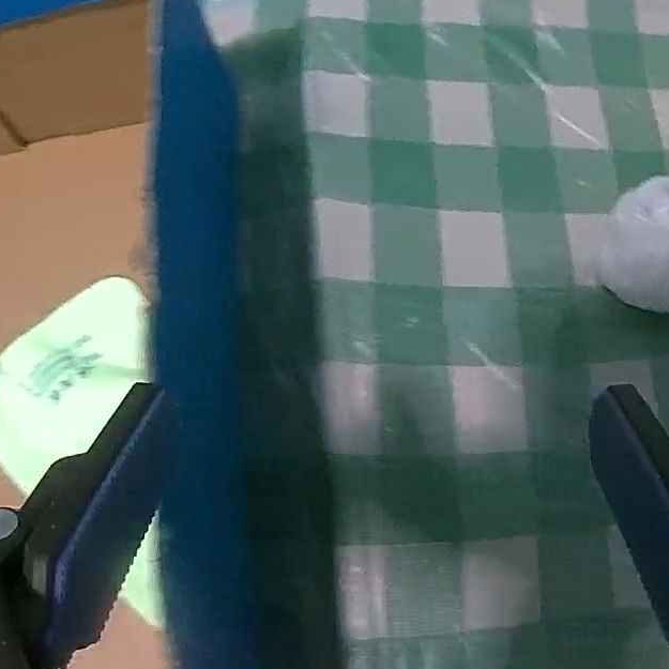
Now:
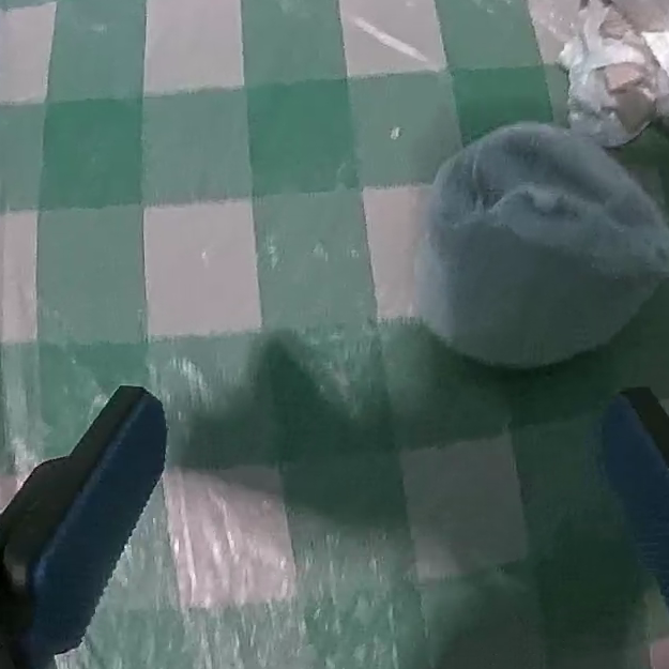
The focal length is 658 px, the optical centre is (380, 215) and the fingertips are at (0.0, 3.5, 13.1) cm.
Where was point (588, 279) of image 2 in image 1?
out of view
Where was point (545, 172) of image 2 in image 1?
out of view
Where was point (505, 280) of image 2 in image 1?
[657, 256]
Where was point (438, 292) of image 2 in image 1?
[617, 265]
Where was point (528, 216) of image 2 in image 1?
out of view
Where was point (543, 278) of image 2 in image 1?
out of view
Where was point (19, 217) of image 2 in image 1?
[358, 205]
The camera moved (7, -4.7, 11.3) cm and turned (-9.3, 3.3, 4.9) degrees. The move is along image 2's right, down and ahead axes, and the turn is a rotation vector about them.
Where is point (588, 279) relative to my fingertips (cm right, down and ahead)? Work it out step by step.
In image 1: out of view, so can't triangulate
Estimated depth: about 13.5 cm
Right of the camera: about 4.4 cm
Down from the camera: about 1.4 cm
Offset = (right, down, depth) - fingertips = (4.4, 1.4, 13.5) - (0.0, 3.5, 13.1) = (4.4, -2.1, 0.4) cm
Between the fingers? no
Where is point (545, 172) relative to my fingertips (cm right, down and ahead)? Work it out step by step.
In image 1: out of view, so can't triangulate
Estimated depth: about 14.2 cm
Right of the camera = (x - centre x) * depth / focal length = (545 - 380) * 14.2 / 658 = 3.6 cm
Down from the camera = (y - centre y) * depth / focal length = (172 - 215) * 14.2 / 658 = -0.9 cm
Offset = (right, down, depth) - fingertips = (3.6, -0.9, 14.2) - (0.0, 3.5, 13.1) = (3.6, -4.4, 1.1) cm
Between the fingers? no
